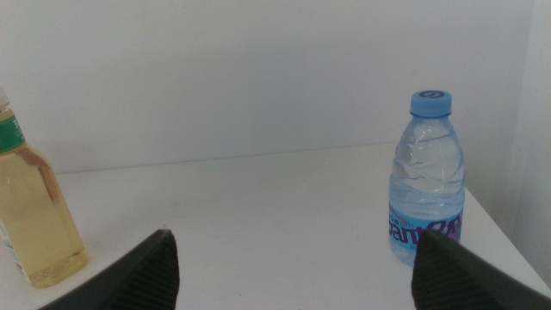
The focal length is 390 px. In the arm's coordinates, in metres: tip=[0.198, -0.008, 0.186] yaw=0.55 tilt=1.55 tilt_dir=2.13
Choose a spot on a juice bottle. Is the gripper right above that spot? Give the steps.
Juice bottle: pixel (35, 214)
Spot straight below the gripper: below the image
Error right in the image ≈ -0.255 m
Error up in the image ≈ 0.234 m
Image right, in the arm's axes = (cos(yaw), sin(yaw)) = (cos(0.55), sin(0.55)) = (0.853, 0.523)
Image up, in the arm's axes = (-sin(yaw), cos(yaw)) = (-0.523, 0.853)
Move = error right × image right + error up × image up = -0.255 × (0.853, 0.523) + 0.234 × (-0.523, 0.853) = (-0.340, 0.066) m
New position = tip + move = (0.198, -0.008) + (-0.340, 0.066) = (-0.142, 0.058) m
Length of the move = √((-0.340)² + 0.066²) = 0.346 m
Lined up (within 0.02 m)? 0.346 ≥ 0.02, so no
